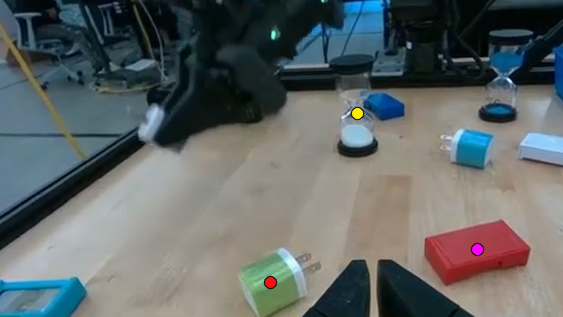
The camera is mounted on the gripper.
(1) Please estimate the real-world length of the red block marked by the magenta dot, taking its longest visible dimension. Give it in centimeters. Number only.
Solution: 6.5
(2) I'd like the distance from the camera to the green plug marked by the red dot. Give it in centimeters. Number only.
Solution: 22.8
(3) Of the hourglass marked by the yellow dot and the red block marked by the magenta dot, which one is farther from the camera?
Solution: hourglass
